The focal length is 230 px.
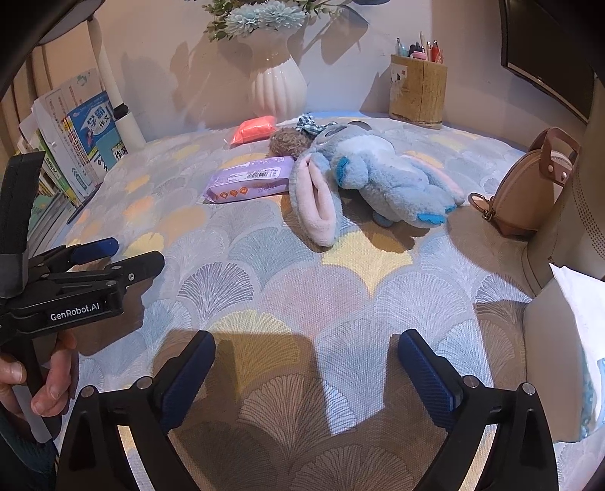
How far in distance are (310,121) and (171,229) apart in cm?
17.6

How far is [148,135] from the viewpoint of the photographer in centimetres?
40.2

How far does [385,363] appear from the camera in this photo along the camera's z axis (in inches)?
4.15

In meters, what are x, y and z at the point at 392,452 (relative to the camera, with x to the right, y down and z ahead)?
(0.041, 0.086, 0.077)

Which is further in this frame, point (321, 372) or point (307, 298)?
point (307, 298)

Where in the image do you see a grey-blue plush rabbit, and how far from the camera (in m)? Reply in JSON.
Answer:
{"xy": [378, 170], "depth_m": 0.130}

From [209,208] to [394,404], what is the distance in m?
0.207

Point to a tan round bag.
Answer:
(529, 189)

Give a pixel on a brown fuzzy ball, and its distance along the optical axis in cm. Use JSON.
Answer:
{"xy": [289, 142], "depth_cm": 19.3}

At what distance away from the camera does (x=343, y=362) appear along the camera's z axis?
0.109 m

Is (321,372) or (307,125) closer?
(321,372)

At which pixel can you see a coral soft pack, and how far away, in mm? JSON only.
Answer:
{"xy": [253, 128], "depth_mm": 259}

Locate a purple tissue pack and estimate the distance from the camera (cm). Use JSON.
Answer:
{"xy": [250, 179], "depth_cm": 18.0}

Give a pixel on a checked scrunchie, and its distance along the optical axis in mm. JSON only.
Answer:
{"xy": [308, 125], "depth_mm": 198}

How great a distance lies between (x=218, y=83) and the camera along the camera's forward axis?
0.321m

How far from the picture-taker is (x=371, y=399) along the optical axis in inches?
3.77

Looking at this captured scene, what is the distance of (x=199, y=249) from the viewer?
0.168 m

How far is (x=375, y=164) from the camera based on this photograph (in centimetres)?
13.3

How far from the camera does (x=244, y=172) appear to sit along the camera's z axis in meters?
0.189

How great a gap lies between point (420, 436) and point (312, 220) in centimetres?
13.6

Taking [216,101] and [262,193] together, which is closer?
[262,193]

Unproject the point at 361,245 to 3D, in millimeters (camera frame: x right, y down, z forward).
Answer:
(37, -15, 152)

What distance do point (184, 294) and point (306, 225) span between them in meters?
0.094
